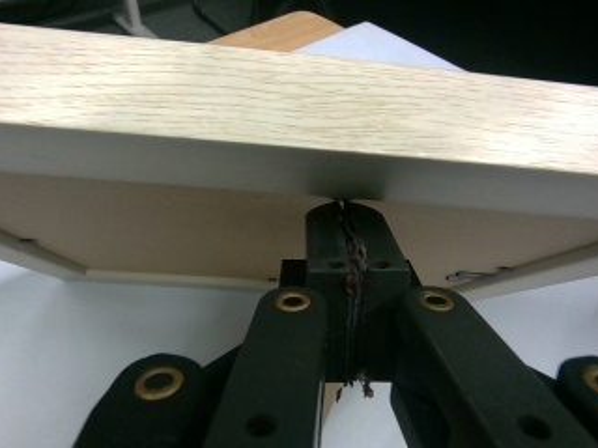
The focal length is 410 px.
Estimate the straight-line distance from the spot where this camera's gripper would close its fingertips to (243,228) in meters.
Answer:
0.068

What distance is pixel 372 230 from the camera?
9.2 cm

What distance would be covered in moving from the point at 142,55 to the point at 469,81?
0.231 feet

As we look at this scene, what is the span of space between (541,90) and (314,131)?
5.4cm

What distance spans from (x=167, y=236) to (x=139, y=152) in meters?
0.111

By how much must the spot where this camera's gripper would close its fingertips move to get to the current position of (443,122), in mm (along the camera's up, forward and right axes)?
(29, -29, 20)

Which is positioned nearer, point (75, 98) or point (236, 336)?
point (75, 98)

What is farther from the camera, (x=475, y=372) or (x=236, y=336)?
(x=236, y=336)

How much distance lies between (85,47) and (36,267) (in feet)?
0.590

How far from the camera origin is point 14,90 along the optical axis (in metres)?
0.076

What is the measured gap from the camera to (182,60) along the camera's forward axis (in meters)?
0.084

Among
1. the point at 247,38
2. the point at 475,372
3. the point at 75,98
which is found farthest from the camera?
the point at 247,38

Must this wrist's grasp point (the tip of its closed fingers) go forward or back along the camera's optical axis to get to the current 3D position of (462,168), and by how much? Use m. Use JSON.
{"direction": "back", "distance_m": 0.030}

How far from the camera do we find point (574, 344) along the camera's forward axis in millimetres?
254

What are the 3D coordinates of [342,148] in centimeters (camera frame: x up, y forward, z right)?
(1.5, 7.9, 0.9)

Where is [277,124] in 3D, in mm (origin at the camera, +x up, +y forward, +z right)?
(20, 80, -4)

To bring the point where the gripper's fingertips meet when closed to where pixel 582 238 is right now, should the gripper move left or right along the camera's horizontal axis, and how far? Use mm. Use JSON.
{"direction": "right", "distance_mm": 106}

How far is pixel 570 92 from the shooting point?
3.57 inches

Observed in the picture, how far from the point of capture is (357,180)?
89 mm

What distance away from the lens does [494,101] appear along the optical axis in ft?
0.288

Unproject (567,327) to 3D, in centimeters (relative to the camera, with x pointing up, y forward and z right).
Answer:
(-6.8, 26.2, 17.5)

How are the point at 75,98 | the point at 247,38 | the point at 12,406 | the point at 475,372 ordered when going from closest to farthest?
the point at 475,372, the point at 75,98, the point at 12,406, the point at 247,38

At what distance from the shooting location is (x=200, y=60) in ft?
0.276

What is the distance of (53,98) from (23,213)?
110mm

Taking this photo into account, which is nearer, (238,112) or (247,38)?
(238,112)

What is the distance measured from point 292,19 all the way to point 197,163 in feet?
1.730

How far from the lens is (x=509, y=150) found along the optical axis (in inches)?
3.29
